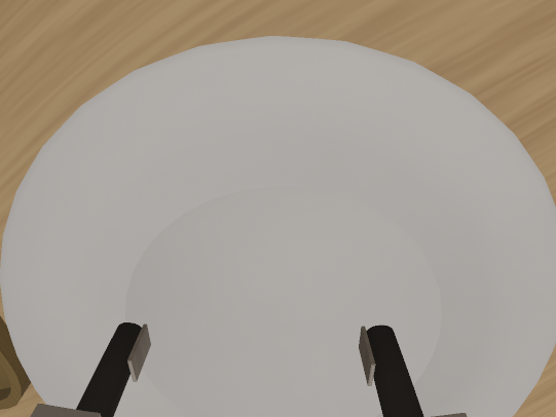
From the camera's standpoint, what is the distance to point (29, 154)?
14.7 centimetres

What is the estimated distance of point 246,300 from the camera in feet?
0.535

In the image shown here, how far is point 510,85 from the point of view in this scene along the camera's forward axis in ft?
0.442

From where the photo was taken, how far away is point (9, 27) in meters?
0.129

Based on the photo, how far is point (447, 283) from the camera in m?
0.158

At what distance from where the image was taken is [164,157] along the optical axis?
13.5cm

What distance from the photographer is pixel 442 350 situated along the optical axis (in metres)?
0.171

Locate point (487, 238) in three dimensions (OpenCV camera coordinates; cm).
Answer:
(7.7, 1.1, 14.3)

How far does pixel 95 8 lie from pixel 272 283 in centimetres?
12.1

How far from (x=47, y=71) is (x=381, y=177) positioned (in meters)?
0.127

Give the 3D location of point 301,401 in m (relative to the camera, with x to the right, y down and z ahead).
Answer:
(0.011, 0.089, 0.183)

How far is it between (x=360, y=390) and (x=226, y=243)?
0.094 m

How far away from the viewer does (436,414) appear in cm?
17.9
